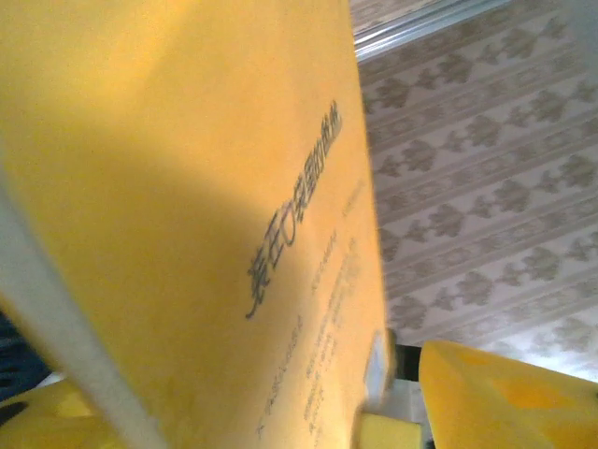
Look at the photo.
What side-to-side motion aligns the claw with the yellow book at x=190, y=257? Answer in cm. Left: 1.9 cm.
